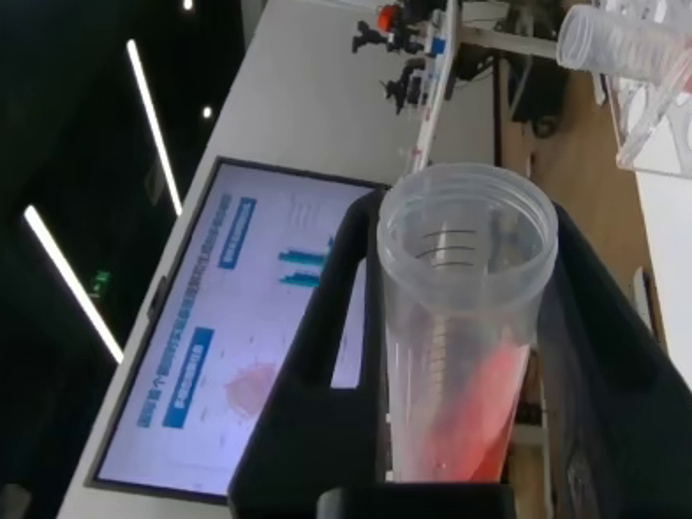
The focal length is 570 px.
### Estimate how far from the lens the spot at <43, 67> is. (Unit: feet)
13.3ft.

### Quick one: depth of the spot at <104, 201> in feet?
15.5ft.

### Depth-wise, the spot at <191, 25> or the spot at <280, 46>: which comes first?
The spot at <280, 46>.

### Of the two, the spot at <520, 95> and the spot at <37, 423>, which one is farther back?
The spot at <37, 423>.

### Compute the depth of the spot at <553, 111> in camera coordinates. (Unit: feet)
9.8ft.

### How far are the spot at <520, 95> and the spot at <191, 25> from each other in feet?
11.1ft.

### what's the real distance the spot at <104, 201> to the spot at <37, 423>
(Unit: feet)
5.7ft.

